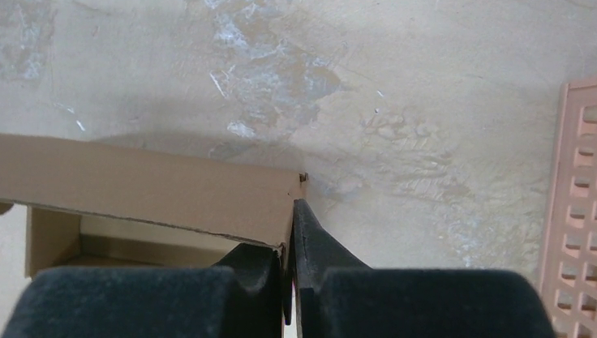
point (539, 113) depth value ... 10.4 in
point (465, 242) distance to camera ... 10.8 in
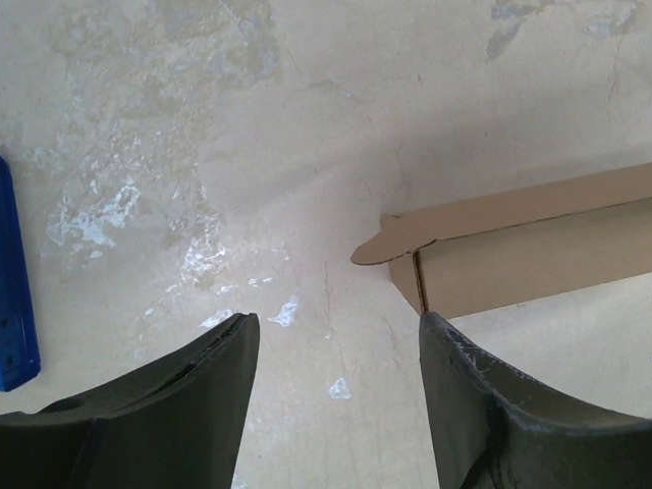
point (530, 355) depth value ... 12.8 in
point (439, 99) distance to camera ... 12.1 in
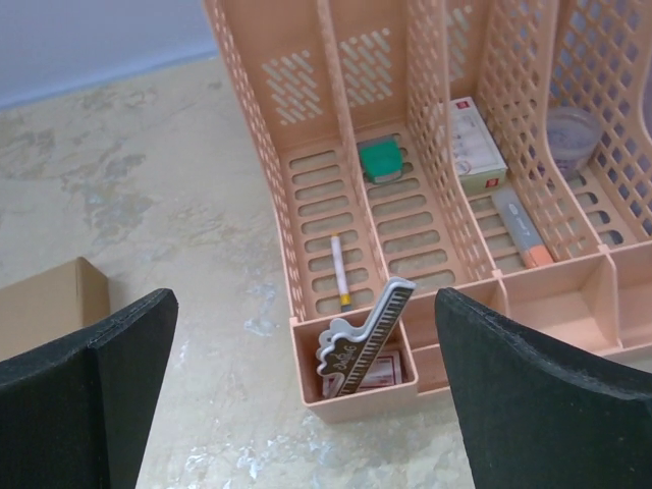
point (508, 136) depth value ... 17.9 in
point (134, 433) distance to camera ... 4.4 in
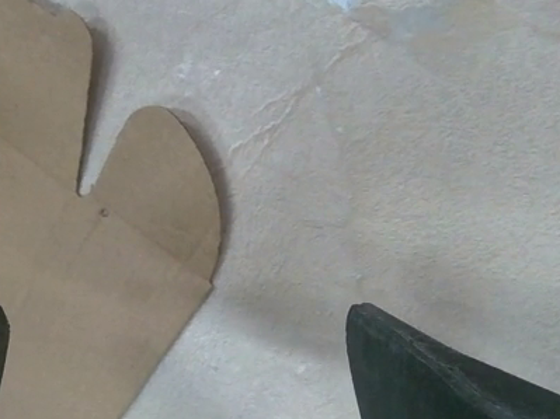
point (222, 210) depth value ... 7.1 in
point (437, 143) distance to camera ... 6.6 in
